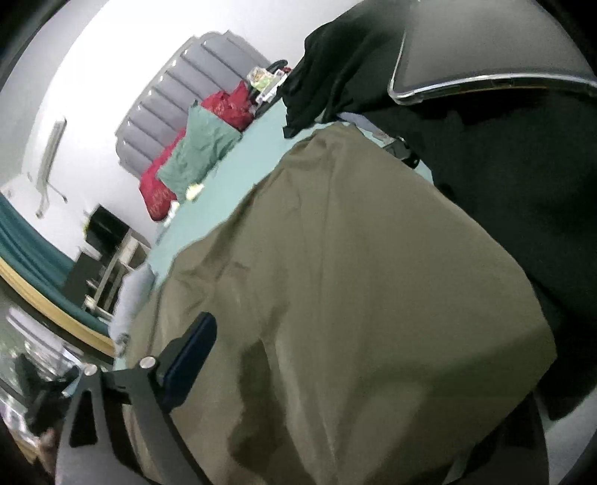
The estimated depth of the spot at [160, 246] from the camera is 104.5 centimetres.
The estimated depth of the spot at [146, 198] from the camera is 148.3 centimetres.
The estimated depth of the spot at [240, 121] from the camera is 118.4 centimetres.
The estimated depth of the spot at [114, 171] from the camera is 161.3 centimetres.
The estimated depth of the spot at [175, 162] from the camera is 125.9 centimetres.
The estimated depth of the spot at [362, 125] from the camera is 27.3 centimetres.
